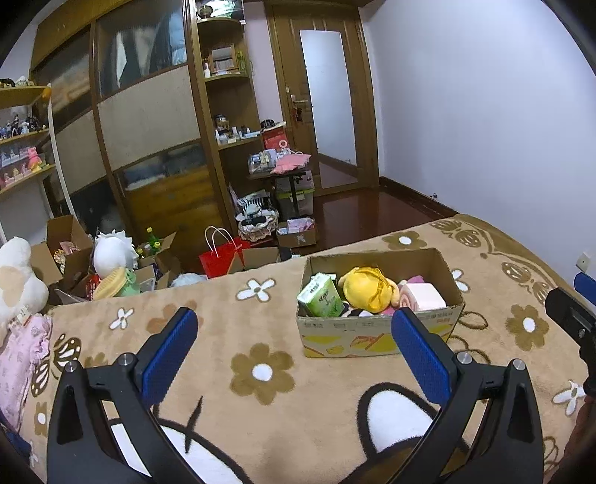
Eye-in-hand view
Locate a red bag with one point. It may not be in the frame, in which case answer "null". (220, 256)
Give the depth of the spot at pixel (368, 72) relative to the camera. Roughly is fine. About 169 centimetres
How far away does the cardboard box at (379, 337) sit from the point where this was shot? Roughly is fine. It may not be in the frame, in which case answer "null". About 30 centimetres
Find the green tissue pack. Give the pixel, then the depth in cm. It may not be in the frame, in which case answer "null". (321, 295), 31 centimetres
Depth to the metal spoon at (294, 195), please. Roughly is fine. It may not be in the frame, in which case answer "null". null
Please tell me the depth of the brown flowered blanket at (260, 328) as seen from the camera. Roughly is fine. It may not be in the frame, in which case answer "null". About 42 centimetres
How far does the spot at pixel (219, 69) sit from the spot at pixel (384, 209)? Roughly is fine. About 169 centimetres
